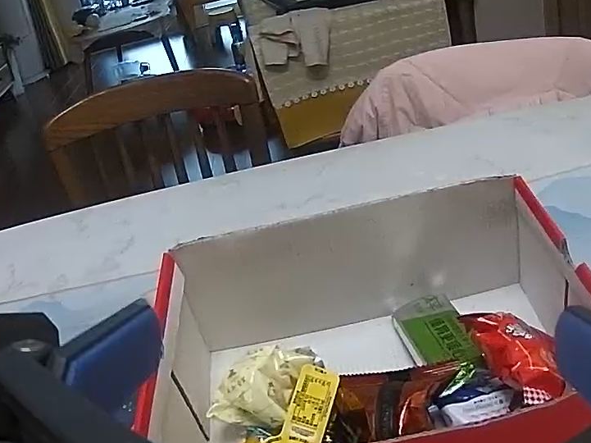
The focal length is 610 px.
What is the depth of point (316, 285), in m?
0.48
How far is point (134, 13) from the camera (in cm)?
361.5
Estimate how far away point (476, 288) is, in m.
0.50
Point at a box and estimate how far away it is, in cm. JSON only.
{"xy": [325, 281], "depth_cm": 47.9}
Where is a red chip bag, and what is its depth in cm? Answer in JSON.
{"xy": [520, 352], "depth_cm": 34.0}
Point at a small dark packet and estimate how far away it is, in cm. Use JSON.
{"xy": [379, 407], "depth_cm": 34.0}
